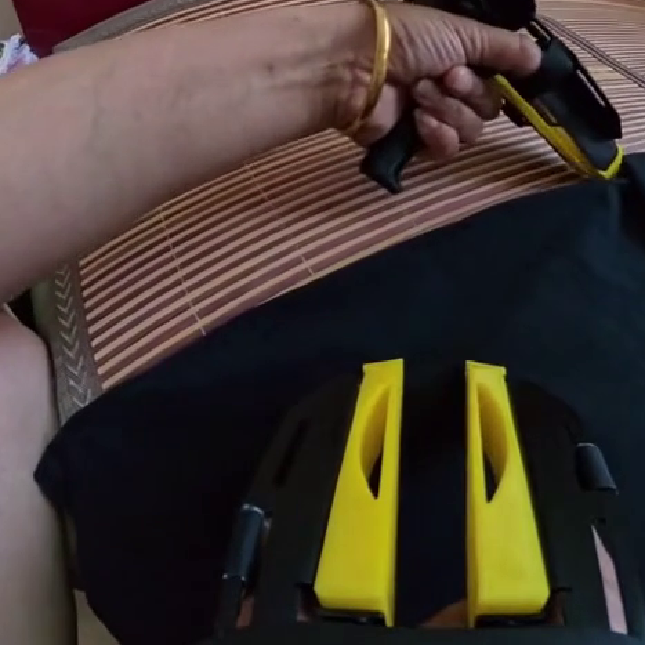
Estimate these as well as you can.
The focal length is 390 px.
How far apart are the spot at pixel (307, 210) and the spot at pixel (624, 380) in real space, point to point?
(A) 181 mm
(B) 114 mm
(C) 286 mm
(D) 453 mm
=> (C)
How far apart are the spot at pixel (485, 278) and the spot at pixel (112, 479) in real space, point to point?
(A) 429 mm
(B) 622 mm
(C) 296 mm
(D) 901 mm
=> (C)
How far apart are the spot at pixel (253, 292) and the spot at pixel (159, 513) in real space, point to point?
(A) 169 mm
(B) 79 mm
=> (A)
